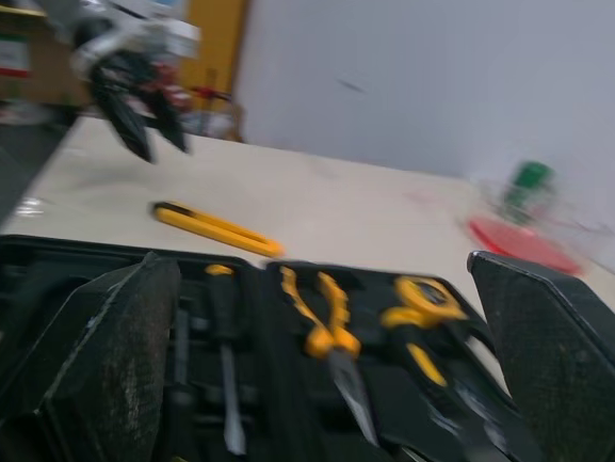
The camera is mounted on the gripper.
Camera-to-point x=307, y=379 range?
24.7 cm
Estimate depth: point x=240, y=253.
40.5 cm
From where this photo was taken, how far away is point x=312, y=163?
74.2 cm
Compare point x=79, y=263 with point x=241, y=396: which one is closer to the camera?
point x=241, y=396
